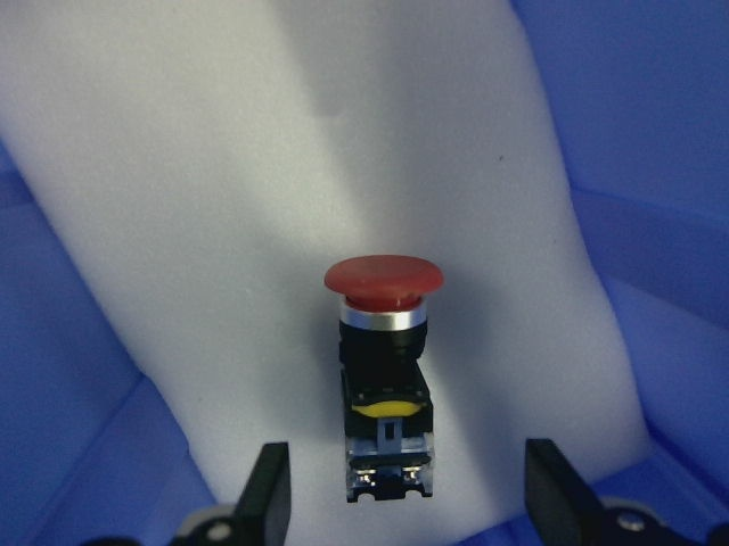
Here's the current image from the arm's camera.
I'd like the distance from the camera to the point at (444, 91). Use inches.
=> 7.1 inches.
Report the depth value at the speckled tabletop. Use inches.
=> I can't see the speckled tabletop here.
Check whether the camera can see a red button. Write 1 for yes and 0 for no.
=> 1
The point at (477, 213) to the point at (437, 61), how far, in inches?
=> 2.1 inches.
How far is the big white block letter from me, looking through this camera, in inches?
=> This photo doesn't show any big white block letter.
